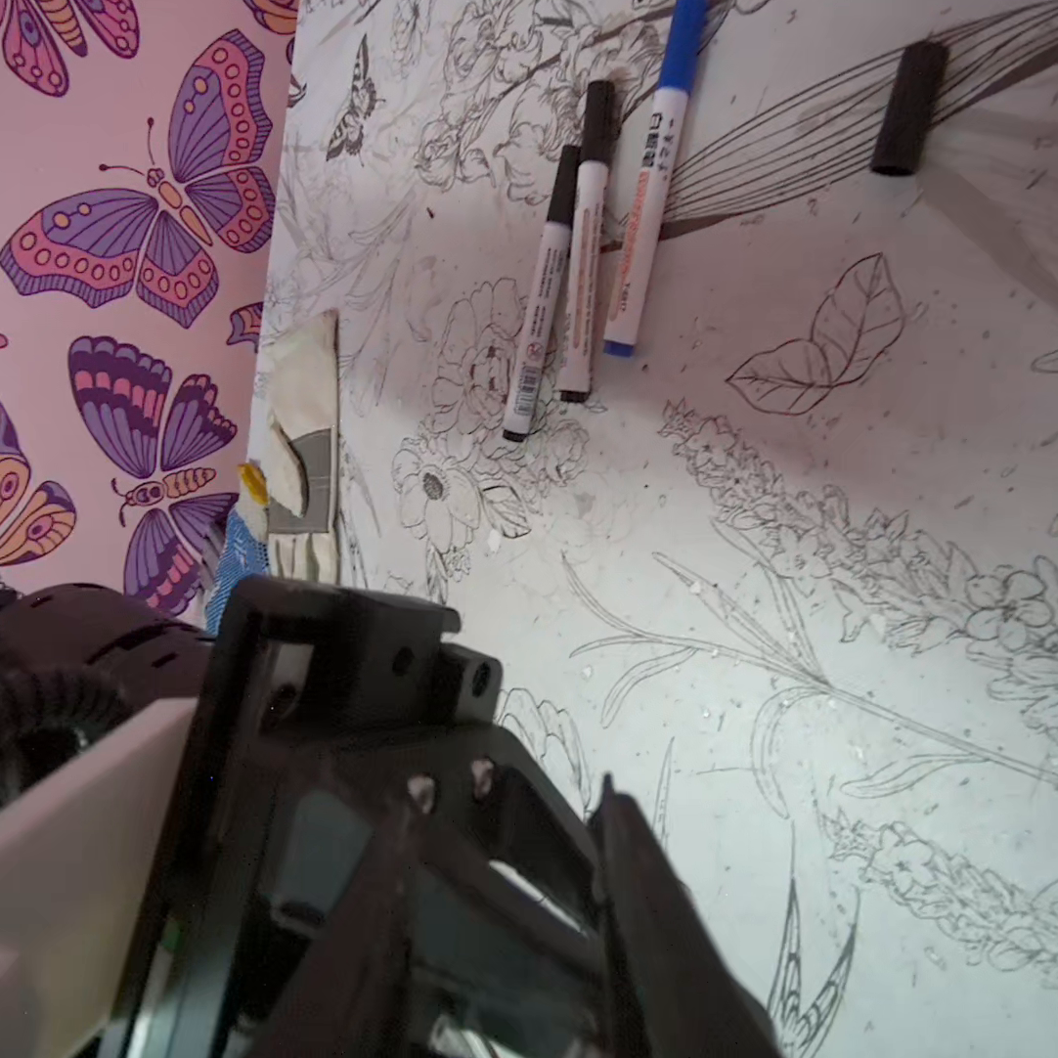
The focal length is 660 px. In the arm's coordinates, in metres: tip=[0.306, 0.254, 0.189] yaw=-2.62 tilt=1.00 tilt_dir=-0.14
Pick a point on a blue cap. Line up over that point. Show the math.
Blue cap: at (692, 7)
Going straight down, the gripper lands at: (495, 840)
Gap right in the picture ~ -0.067 m (as if seen from straight overhead; perspective puts the point's pixel right of the landing spot)
Gap up in the picture ~ 0.232 m
Picture right, in the arm's axes = (cos(yaw), sin(yaw)) = (cos(-2.62), sin(-2.62)) = (-0.867, -0.498)
Picture up, in the arm's axes = (-sin(yaw), cos(yaw)) = (0.498, -0.867)
Move = gap right * picture right + gap up * picture up = -0.067 * (-0.867, -0.498) + 0.232 * (0.498, -0.867) = (0.174, -0.168) m
New position = tip + move = (0.306, 0.254) + (0.174, -0.168) = (0.480, 0.086) m
Distance to move = sqrt(0.174**2 + (-0.168)**2) = 0.242 m
Lined up already (within 0.02 m)? 0.242 >= 0.02, so no
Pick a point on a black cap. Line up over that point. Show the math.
Black cap: at (601, 133)
Going straight down, the gripper lands at: (495, 840)
Gap right in the picture ~ -0.118 m (as if seen from straight overhead; perspective puts the point's pixel right of the landing spot)
Gap up in the picture ~ 0.206 m
Picture right, in the arm's axes = (cos(yaw), sin(yaw)) = (cos(-2.62), sin(-2.62)) = (-0.867, -0.498)
Picture up, in the arm's axes = (-sin(yaw), cos(yaw)) = (0.498, -0.867)
Move = gap right * picture right + gap up * picture up = -0.118 * (-0.867, -0.498) + 0.206 * (0.498, -0.867) = (0.205, -0.120) m
New position = tip + move = (0.306, 0.254) + (0.205, -0.120) = (0.511, 0.134) m
Distance to move = sqrt(0.205**2 + (-0.120)**2) = 0.238 m
Lined up already (within 0.02 m)? 0.238 >= 0.02, so no
